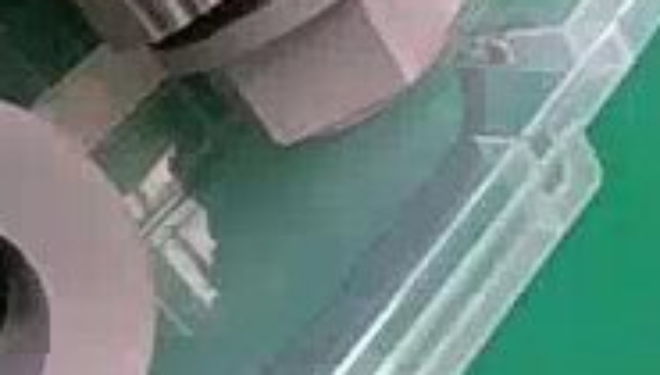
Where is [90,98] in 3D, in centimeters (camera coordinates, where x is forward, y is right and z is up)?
(25.9, -8.2, 3.1)

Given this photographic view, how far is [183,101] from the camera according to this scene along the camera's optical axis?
0.280m

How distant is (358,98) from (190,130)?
0.083 metres

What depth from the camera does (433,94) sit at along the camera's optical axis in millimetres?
223

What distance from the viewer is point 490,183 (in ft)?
0.583

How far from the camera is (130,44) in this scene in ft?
0.674

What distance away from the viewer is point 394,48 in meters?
0.217

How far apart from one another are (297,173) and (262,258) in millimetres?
36

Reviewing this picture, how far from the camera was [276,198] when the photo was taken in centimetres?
23.3

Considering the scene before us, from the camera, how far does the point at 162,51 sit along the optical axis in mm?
212

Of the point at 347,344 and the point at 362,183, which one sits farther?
the point at 362,183

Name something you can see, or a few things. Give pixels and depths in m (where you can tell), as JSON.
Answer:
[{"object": "bin wall", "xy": [412, 341], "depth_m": 0.169}, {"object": "thick gray ring", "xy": [90, 333]}]

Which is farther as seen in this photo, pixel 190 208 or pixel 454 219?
pixel 190 208

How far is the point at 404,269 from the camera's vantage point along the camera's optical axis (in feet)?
0.556

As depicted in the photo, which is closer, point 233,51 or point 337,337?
point 337,337

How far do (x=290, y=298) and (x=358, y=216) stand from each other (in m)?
0.028

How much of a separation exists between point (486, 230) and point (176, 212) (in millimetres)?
128

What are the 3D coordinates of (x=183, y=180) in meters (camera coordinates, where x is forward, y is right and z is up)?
(0.278, -0.053, 0.003)
